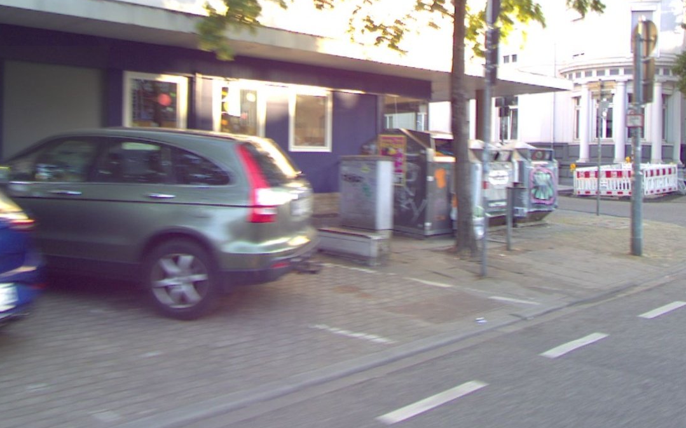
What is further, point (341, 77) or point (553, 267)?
point (341, 77)

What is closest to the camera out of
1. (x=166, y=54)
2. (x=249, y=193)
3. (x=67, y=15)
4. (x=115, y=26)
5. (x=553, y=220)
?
(x=249, y=193)

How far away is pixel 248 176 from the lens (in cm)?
555

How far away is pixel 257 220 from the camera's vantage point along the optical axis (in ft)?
17.9

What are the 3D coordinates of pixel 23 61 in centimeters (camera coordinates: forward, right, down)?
(911, -490, -223)

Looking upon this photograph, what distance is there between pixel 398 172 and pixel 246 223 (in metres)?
5.84

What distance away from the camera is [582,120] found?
3068cm

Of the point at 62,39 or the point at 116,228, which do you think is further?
the point at 62,39

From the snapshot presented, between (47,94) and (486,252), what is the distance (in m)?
8.12

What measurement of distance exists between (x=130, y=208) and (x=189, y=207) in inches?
23.2

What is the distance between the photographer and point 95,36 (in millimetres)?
9798

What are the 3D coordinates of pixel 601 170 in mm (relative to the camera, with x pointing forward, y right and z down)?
(24752, 9627, -1623)

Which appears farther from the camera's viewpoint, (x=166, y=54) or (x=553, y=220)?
(x=553, y=220)

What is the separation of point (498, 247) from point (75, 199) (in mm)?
6562

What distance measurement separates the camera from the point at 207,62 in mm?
11333

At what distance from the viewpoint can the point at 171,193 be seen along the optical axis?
560cm

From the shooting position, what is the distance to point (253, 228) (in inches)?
215

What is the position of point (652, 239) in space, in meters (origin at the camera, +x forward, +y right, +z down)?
(11.67, 5.36, 0.39)

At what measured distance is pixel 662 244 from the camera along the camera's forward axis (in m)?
11.2

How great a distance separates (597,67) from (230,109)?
20983mm

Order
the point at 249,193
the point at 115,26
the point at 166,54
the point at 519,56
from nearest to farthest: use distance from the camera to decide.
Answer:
the point at 249,193 < the point at 115,26 < the point at 166,54 < the point at 519,56

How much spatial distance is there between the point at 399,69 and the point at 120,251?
1019 cm

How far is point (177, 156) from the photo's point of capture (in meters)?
5.64
